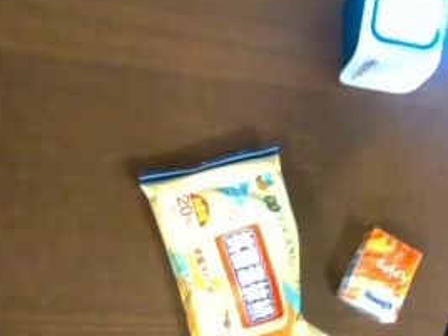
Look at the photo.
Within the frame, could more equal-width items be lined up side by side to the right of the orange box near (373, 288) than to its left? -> No
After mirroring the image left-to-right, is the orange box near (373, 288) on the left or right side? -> Left
